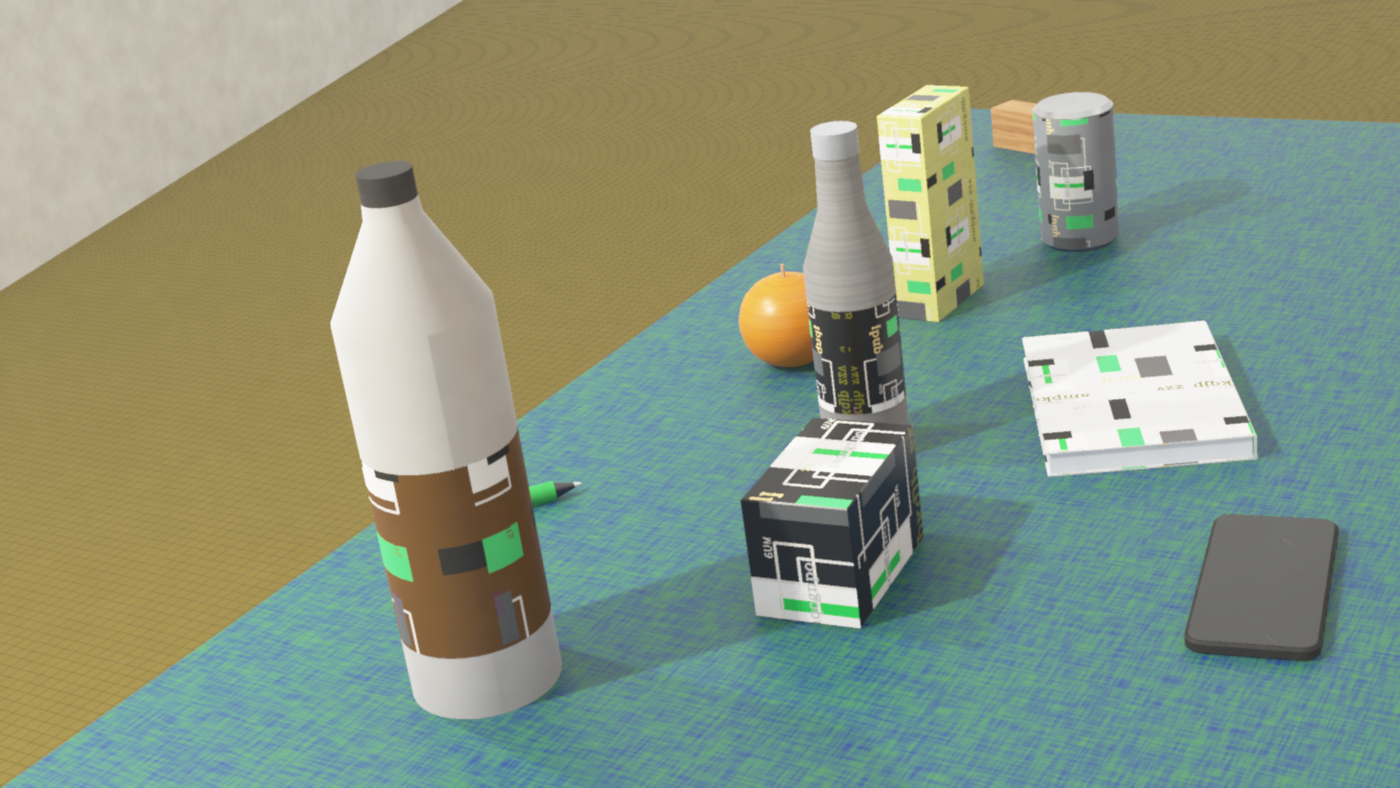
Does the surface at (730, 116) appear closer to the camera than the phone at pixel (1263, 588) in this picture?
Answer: No.
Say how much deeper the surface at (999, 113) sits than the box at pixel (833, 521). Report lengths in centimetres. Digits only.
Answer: 80.9
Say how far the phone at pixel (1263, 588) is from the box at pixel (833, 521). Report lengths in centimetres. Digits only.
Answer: 24.5
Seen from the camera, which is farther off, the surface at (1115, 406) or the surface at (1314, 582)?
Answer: surface at (1115, 406)
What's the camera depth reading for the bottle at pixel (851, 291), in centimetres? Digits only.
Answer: 126.7
